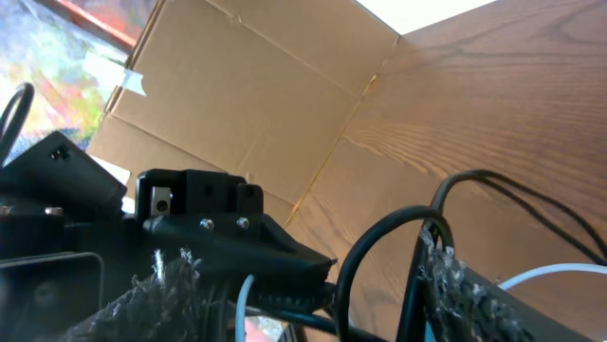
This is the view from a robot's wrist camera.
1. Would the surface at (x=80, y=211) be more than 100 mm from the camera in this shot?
yes
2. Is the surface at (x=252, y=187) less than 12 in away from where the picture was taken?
yes
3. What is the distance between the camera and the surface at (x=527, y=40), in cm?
45.1 cm
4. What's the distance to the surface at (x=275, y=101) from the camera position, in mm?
882 mm
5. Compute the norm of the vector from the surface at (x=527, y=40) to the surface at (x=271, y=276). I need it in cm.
53.7 cm
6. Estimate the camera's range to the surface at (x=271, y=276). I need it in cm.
11.3 cm
